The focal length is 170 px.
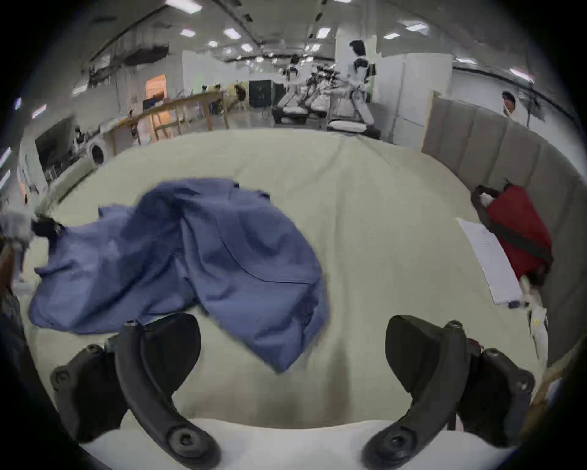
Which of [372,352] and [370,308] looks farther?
[370,308]

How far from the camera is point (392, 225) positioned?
9.70 inches

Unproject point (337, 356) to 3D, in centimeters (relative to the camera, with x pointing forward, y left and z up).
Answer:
(12.1, -3.7, -10.3)

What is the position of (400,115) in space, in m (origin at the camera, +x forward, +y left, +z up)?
(2.032, -1.741, 1.958)

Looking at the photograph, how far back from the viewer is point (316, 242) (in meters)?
0.215

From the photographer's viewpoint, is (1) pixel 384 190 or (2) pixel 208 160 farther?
(2) pixel 208 160

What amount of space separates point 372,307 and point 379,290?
0.074 ft

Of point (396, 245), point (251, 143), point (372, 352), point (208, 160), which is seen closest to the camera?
point (372, 352)

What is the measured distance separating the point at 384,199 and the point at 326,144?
356mm

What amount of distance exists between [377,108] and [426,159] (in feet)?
10.137

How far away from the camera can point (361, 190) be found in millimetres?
319

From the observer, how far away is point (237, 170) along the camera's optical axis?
0.363 m

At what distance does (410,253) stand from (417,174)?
1.250 ft

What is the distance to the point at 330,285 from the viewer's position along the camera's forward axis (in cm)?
17.2

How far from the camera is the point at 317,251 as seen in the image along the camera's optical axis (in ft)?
0.669

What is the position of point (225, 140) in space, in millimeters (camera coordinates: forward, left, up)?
(580, 264, 369)

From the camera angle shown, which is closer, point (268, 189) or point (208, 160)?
point (268, 189)

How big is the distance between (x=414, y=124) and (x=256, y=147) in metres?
2.692

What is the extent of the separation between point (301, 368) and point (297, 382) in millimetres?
13

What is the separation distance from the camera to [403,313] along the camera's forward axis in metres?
0.147

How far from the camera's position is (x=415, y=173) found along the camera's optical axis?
43.8cm

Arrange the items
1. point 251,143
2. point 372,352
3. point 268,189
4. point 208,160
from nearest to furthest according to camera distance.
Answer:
1. point 372,352
2. point 268,189
3. point 208,160
4. point 251,143

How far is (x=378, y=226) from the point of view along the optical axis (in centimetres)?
24.4
